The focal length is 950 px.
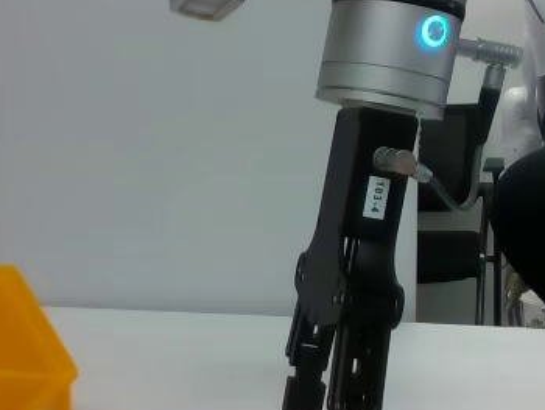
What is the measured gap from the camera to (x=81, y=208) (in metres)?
0.872

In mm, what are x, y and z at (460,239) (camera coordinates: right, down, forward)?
(521, 95, 2702)

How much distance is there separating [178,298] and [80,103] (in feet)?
0.658

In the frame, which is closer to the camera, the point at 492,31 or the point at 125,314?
the point at 125,314

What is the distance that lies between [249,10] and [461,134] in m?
2.073

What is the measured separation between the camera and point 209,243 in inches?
33.83

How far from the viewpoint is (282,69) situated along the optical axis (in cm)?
82.2

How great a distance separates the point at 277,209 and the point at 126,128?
0.511ft

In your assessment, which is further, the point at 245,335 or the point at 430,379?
the point at 245,335

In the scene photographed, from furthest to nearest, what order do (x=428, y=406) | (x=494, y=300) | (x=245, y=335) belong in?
(x=494, y=300) → (x=245, y=335) → (x=428, y=406)

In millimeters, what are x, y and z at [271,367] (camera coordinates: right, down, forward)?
(-1, 122, 721)

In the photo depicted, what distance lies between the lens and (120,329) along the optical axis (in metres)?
0.814

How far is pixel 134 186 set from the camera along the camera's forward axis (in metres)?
0.861

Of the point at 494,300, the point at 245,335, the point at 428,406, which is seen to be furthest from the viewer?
the point at 494,300

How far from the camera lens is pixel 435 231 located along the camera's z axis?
2.798 metres

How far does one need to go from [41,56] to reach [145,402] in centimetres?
36.0

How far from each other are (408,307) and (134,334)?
0.784 feet

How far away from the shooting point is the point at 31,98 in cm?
86.1

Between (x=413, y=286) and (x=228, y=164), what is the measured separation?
0.193 metres

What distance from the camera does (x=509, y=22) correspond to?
2809 mm

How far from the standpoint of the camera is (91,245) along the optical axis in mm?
877

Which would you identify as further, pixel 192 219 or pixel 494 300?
pixel 494 300

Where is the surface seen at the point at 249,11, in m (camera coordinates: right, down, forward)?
(-0.019, -0.167, 0.816)
